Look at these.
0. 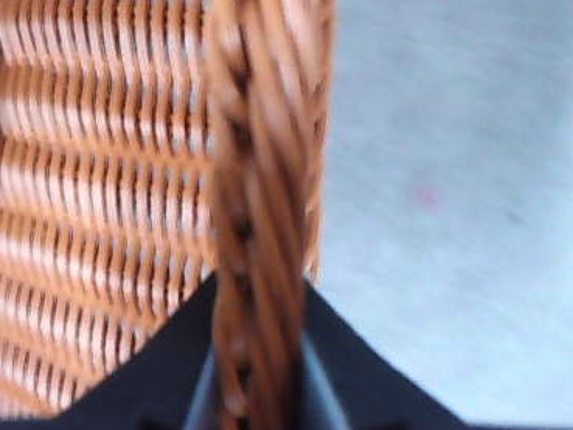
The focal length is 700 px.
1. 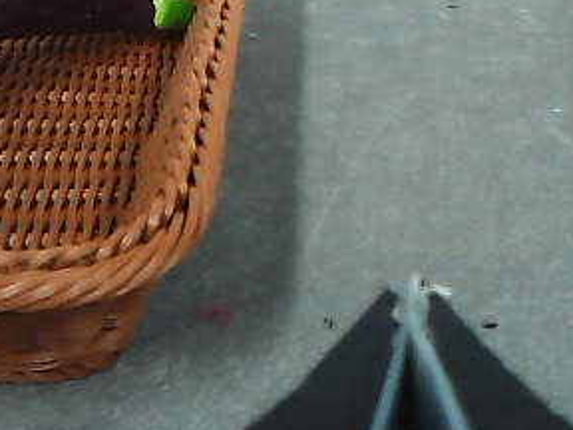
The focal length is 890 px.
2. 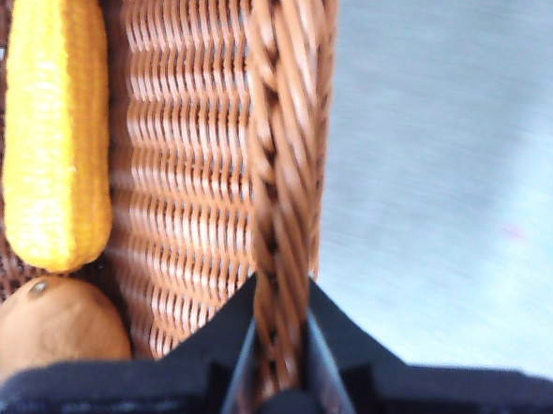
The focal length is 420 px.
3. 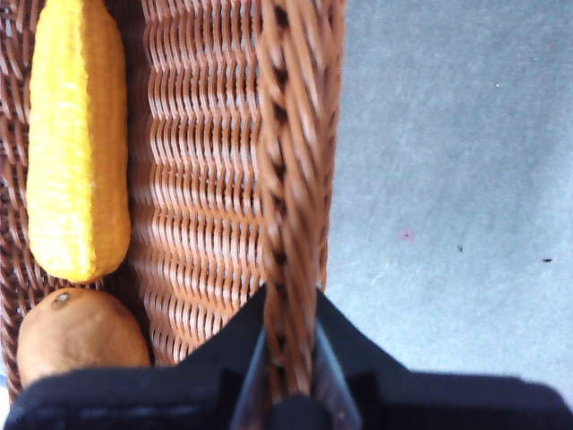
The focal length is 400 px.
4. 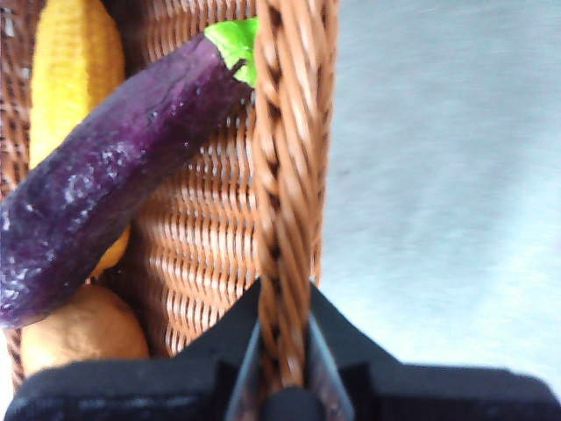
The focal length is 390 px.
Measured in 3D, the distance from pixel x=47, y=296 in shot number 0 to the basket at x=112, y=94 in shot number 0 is 6.6 cm.
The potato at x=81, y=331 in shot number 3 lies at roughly 18.6 cm from the camera.
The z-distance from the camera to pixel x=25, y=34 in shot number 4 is 21.0 cm.
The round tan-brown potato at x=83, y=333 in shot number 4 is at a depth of 18.4 cm.
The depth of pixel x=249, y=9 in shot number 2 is 15.9 cm.
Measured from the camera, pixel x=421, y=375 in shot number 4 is 5.7 cm away.
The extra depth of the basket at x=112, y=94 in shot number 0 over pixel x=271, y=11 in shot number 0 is 9.1 cm.
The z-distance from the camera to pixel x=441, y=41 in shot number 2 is 27.2 cm.
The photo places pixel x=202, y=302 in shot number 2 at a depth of 18.6 cm.
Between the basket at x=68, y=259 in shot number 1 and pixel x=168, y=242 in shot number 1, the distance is 2.3 cm.
